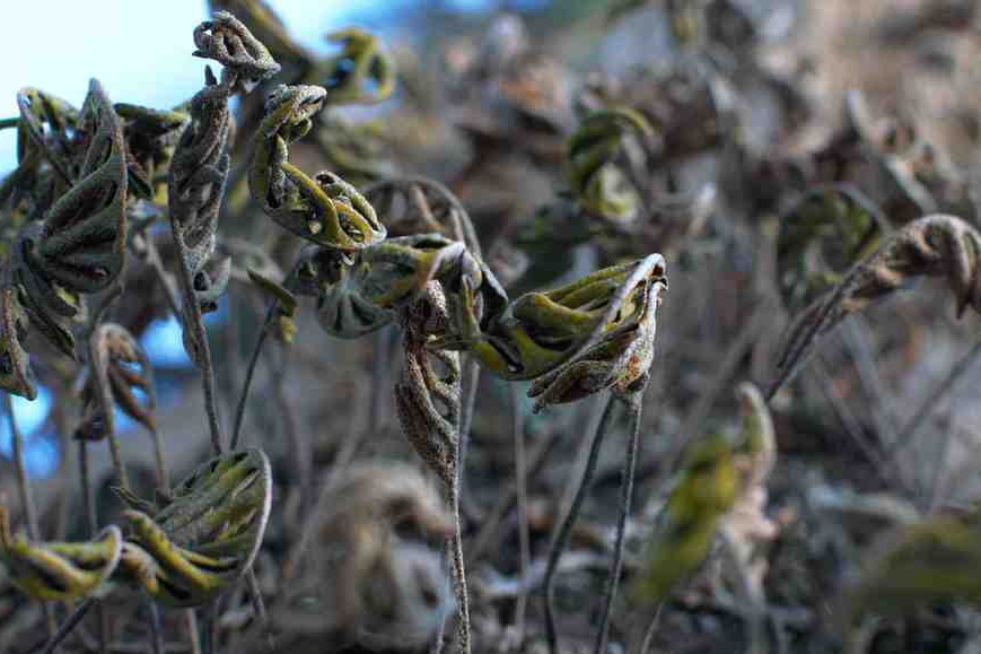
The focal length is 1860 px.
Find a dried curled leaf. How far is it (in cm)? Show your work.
Location: (200, 209)
Edges: (195, 363), (207, 77)
Size in pixels = √((207 - 195)² + (363 - 77)²) = 286 px
Actual size ≈ 2.7 cm
Distance from the camera = focal length · actual size / size in pixels = 1860 · 2.7 / 286 = 17.6 cm
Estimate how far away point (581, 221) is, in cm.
23.5
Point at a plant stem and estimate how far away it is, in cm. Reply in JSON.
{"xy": [461, 617], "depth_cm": 18.2}
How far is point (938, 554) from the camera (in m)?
0.144
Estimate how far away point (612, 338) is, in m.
0.168
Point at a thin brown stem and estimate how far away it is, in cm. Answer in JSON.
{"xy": [609, 580], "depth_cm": 19.9}
